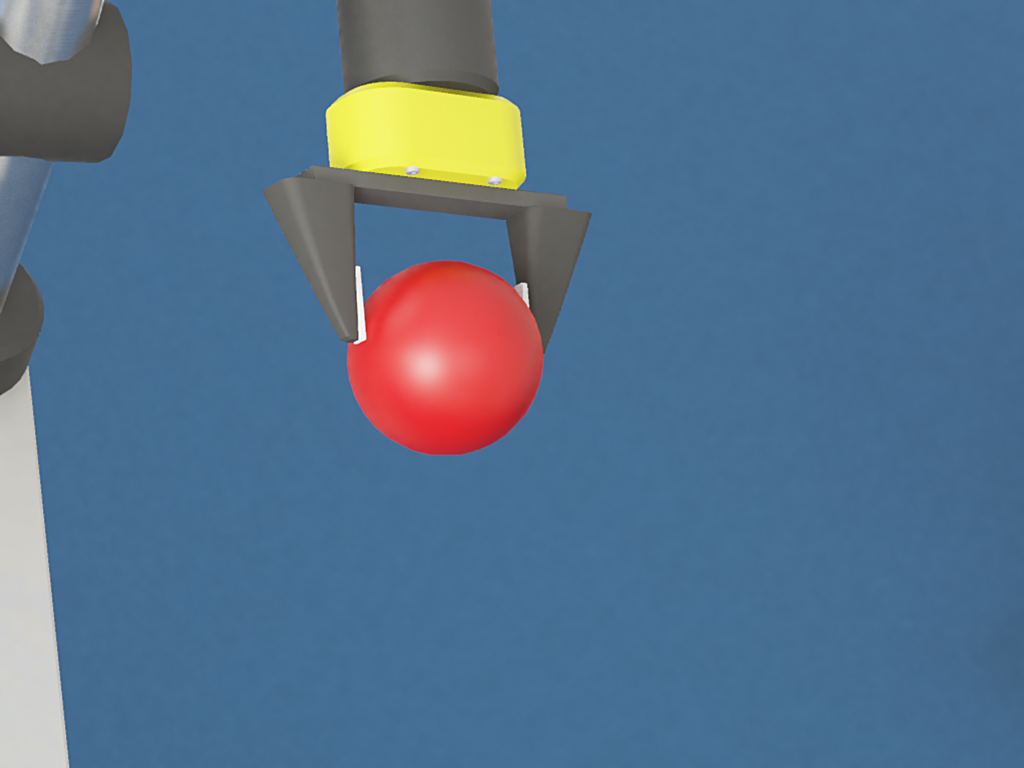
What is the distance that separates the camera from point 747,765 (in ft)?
8.751

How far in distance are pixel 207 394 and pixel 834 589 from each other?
0.578m

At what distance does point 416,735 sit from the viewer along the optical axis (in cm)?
255.7

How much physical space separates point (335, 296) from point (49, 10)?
393 mm

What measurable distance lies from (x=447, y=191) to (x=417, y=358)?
0.071 meters

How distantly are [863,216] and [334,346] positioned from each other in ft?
2.269

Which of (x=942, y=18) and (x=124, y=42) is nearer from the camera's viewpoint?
(x=124, y=42)

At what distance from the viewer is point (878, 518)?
2.962 metres

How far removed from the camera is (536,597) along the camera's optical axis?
272.1 centimetres

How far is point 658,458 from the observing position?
2.910 m

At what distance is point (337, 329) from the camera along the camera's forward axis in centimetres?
109.2

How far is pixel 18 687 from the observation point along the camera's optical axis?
1.441 m

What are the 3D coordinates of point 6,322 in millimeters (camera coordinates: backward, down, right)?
(-1556, -29, -241)

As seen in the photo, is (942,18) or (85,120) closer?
(85,120)

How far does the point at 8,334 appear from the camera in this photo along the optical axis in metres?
1.551

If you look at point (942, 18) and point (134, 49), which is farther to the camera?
point (942, 18)

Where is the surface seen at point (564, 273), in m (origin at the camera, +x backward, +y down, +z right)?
(-1.145, -0.039, 0.018)

